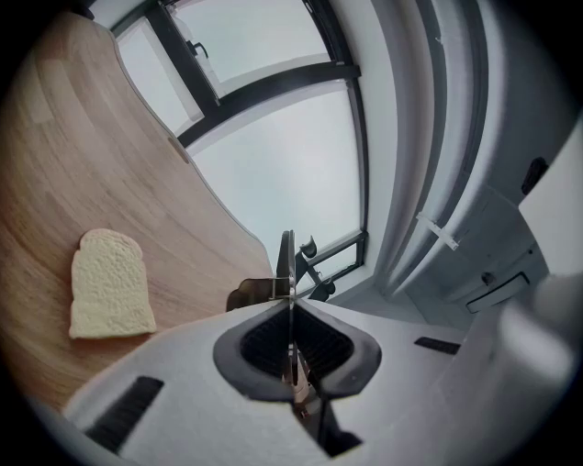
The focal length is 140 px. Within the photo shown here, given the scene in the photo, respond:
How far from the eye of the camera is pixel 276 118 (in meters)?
0.701

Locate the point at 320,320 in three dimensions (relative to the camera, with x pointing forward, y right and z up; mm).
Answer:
(71, 17, -51)

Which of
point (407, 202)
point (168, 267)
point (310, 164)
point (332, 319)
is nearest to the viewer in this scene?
point (332, 319)

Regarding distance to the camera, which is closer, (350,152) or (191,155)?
(191,155)

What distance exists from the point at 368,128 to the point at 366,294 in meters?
3.247

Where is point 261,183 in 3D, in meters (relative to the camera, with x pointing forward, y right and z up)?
(0.960, -0.221, 0.365)

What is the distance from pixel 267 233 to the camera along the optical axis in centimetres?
131.0

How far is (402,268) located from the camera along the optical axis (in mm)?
1592

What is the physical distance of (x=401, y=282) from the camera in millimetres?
1893

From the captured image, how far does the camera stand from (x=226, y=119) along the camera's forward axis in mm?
544

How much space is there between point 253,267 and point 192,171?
44.5cm

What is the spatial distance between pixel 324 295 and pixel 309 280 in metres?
0.431

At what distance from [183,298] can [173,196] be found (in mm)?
248

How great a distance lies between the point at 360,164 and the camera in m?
1.068

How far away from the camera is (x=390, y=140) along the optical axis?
684 mm

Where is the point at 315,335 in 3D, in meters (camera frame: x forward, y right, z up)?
(0.074, 0.015, -0.064)

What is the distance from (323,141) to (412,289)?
348.5cm

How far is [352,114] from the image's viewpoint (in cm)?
77.8

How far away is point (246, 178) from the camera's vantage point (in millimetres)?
901

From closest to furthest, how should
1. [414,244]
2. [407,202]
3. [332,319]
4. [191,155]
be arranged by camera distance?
1. [332,319]
2. [191,155]
3. [407,202]
4. [414,244]

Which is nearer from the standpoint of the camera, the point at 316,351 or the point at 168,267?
the point at 316,351

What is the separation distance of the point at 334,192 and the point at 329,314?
1.292m

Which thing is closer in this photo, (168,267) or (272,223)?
(168,267)
